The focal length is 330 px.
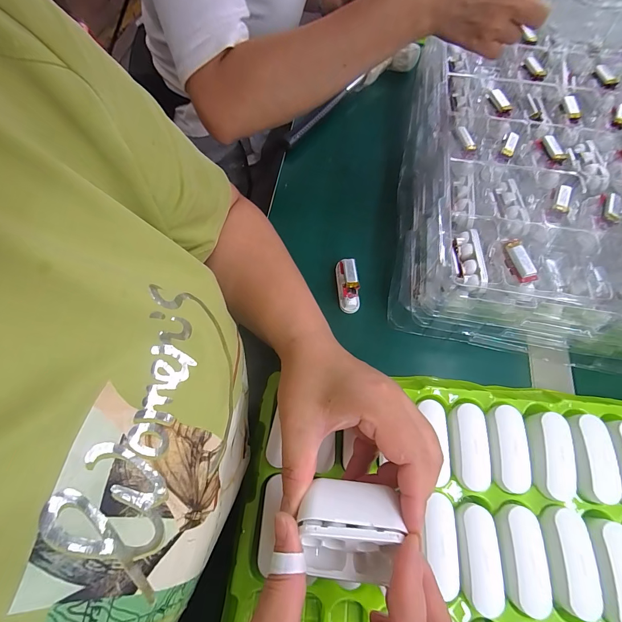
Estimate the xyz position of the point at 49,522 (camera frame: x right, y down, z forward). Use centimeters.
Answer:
(-11.9, 9.6, 14.9)

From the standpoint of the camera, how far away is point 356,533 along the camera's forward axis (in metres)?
0.19

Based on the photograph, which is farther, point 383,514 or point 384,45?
point 384,45

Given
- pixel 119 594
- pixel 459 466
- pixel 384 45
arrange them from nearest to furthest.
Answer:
pixel 119 594, pixel 459 466, pixel 384 45

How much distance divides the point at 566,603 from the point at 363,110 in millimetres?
589

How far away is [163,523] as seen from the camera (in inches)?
7.04

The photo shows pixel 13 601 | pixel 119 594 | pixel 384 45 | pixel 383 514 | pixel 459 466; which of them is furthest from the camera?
pixel 384 45

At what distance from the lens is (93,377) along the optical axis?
0.17 metres

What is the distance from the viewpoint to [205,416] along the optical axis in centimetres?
21.4

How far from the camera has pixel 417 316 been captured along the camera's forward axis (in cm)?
31.7

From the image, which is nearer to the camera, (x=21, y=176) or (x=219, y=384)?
(x=21, y=176)

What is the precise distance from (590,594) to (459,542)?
0.284 feet

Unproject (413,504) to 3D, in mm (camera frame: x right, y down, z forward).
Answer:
(59, 112, 190)

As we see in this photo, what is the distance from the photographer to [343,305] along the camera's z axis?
35.3 cm

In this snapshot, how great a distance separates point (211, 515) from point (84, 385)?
0.12 m

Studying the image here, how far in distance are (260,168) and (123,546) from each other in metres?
0.60

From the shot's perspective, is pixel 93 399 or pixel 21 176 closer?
pixel 21 176

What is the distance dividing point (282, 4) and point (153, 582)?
0.64 meters

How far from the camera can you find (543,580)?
229 mm

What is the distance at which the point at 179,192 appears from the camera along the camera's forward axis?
0.744 feet

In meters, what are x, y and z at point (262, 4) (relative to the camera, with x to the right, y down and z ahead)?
(-0.063, -0.400, 0.428)

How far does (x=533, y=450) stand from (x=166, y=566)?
278 millimetres

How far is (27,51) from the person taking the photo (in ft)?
0.44
